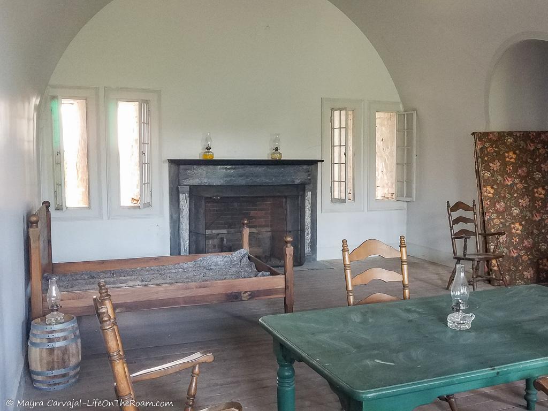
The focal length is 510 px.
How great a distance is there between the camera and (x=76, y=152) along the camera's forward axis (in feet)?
22.3

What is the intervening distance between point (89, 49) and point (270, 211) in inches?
132

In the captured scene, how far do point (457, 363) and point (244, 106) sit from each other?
19.1 feet

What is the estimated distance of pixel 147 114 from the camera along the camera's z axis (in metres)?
6.88

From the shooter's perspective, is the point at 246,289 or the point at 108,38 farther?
the point at 108,38

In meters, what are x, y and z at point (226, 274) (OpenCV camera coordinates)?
(-0.44, 0.63, 4.67)

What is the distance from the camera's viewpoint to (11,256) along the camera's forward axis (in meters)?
3.11

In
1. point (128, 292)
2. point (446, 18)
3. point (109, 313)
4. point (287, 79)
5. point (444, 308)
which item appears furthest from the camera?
point (287, 79)

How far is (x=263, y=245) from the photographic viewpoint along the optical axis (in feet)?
25.4

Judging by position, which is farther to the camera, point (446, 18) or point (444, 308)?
point (446, 18)

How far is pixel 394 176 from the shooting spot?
28.2 feet

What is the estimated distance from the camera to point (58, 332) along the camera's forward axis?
3.44 metres

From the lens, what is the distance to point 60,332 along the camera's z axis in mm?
3453

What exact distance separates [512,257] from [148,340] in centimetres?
454

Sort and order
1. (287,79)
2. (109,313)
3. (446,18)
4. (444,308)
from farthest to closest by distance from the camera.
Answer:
(287,79) → (446,18) → (444,308) → (109,313)

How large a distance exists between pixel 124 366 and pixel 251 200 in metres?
5.86

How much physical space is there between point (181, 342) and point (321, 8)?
542 centimetres

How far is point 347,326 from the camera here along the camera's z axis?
242 cm

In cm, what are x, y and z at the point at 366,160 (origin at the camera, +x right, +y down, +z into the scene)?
(146, -71, 808)

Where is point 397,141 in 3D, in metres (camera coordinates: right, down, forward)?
(1.99, -1.04, 8.24)

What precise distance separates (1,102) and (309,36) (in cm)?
554

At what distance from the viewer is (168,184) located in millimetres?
7039

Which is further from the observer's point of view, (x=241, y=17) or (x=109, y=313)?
(x=241, y=17)
